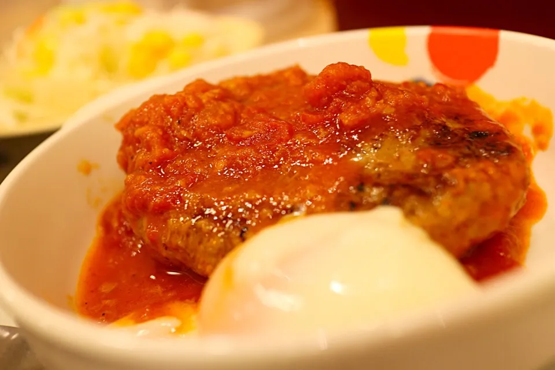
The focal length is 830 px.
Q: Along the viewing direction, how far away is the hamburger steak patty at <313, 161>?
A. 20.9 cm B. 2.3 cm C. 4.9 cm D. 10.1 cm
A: A. 20.9 cm
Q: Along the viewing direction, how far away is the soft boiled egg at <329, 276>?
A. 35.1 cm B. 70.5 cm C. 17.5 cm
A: C. 17.5 cm
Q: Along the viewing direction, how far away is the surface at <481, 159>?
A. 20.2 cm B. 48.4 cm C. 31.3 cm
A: A. 20.2 cm
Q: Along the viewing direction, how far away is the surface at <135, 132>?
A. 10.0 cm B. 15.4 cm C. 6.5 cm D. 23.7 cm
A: D. 23.7 cm
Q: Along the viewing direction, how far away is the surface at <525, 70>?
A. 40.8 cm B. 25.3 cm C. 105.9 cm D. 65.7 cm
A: B. 25.3 cm
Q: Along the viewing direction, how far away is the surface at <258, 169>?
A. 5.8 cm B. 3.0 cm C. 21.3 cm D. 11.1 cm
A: C. 21.3 cm
